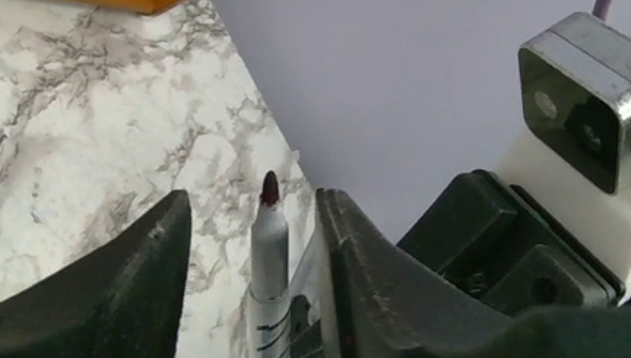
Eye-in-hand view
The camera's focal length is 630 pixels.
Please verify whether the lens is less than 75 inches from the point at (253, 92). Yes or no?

Yes.

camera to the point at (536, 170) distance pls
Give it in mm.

216 millimetres from the camera.

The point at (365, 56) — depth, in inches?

Somewhere near 31.0 inches.

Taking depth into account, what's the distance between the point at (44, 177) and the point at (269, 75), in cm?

The distance is about 42.1 centimetres.

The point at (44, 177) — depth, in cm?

Roughly 45.8 centimetres from the viewpoint.

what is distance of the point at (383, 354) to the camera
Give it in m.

Estimated at 0.064 metres.

